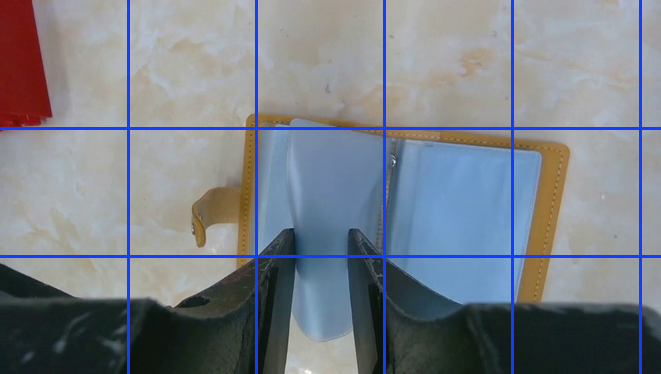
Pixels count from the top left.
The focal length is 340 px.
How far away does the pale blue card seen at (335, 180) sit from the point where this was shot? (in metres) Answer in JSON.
{"result_m": 0.159}
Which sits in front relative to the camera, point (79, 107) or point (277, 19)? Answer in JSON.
{"result": "point (277, 19)"}
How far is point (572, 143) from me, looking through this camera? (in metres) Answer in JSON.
{"result_m": 0.155}
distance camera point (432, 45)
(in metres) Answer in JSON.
{"result_m": 0.163}
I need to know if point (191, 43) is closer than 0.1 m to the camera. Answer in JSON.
{"result": false}
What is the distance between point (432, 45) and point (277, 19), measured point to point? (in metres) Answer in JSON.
{"result_m": 0.082}
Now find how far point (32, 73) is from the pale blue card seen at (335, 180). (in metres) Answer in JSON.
{"result_m": 0.204}
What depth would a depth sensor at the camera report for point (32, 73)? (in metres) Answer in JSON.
{"result_m": 0.206}
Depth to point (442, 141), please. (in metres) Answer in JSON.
{"result_m": 0.167}
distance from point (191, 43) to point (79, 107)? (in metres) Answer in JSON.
{"result_m": 0.088}
